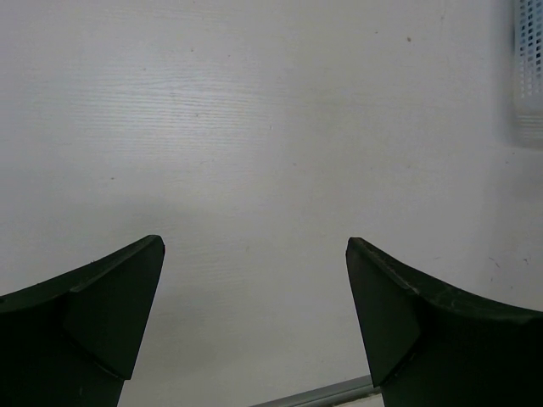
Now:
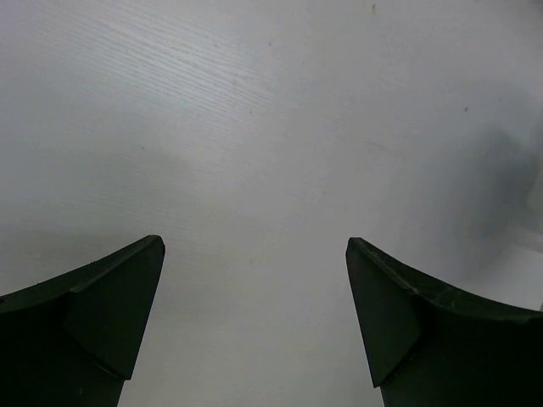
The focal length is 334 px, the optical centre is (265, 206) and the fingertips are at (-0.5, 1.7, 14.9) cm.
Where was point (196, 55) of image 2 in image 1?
[130, 84]
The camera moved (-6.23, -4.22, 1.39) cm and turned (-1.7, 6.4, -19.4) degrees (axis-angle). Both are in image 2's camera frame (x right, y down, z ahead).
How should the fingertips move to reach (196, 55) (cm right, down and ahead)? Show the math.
In image 1: (130, 84)
Lens distortion: small
Without the rotation = (130, 84) rotated by (1.7, -6.4, 19.4) degrees = (137, 20)
Shift in x = 137 - 196 = -59 px
Pixels from centre = 137 - 265 = -128 px
Depth = (focal length * move right - pixels from centre * move ahead) / shift = (334 * (-6.23) - (-128) * 1.39) / (-59) = (-2080.82 - (-177.92)) / (-59) = -1902.9 / (-59) = 32.3 cm
Right of the camera ≈ -6.7 cm
Down from the camera ≈ -14.7 cm
From the fingertips = (right, down, depth) - fingertips = (-6.7, -14.7, 32.3) - (-0.5, 1.7, 14.9) = (-6.2, -16.4, 17.4) cm
Between the fingers? no
